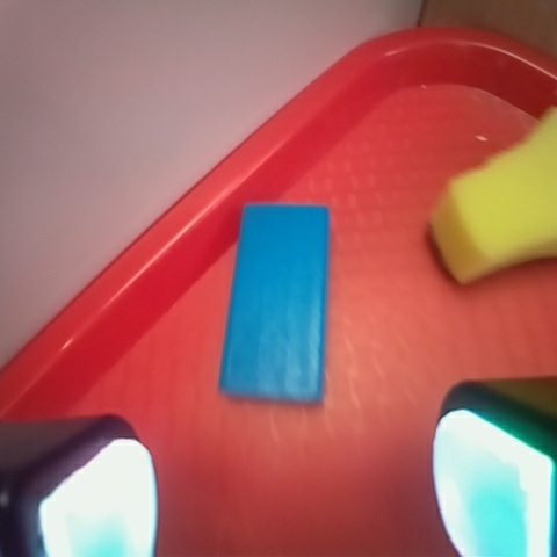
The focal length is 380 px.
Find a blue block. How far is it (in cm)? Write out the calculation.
Location: (279, 302)
Opposite edges: (272, 399), (280, 205)
Size in pixels = √((280 - 272)² + (399 - 205)²) = 194 px
Physical size ≈ 6.6 cm
Distance from the camera = focal length × physical size / size in pixels = 380 × 6.6 / 194 = 12.9 cm
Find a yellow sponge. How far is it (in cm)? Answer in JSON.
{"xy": [529, 201], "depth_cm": 11.2}
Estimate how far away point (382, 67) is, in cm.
15.8
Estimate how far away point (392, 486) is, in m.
0.116
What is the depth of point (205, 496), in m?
0.118
